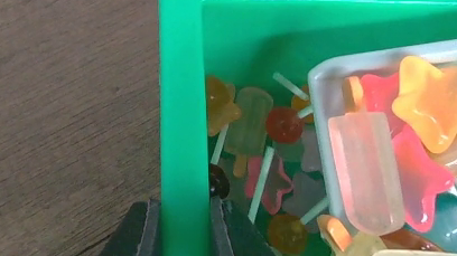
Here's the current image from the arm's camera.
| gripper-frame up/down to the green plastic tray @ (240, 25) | Up by 3.2 centimetres. |
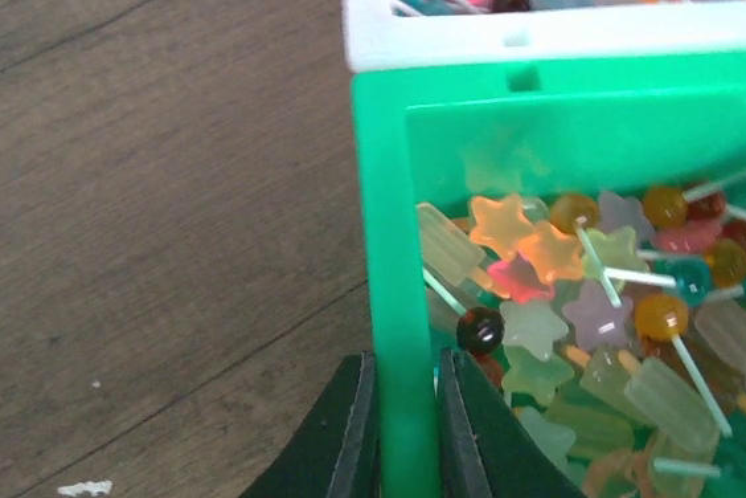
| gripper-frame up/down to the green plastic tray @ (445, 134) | Up by 3.5 centimetres. |
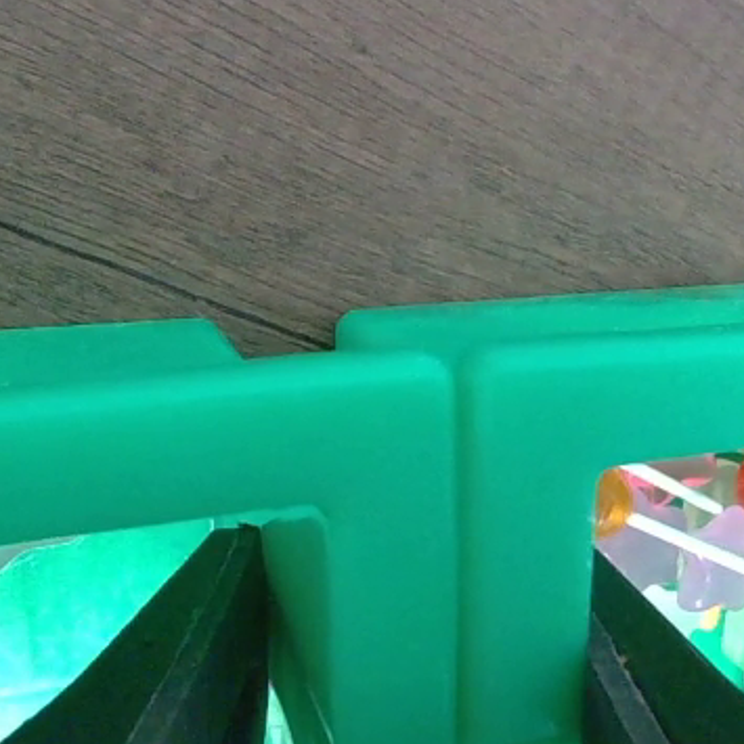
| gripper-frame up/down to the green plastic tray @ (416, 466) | Up by 3.4 centimetres. |
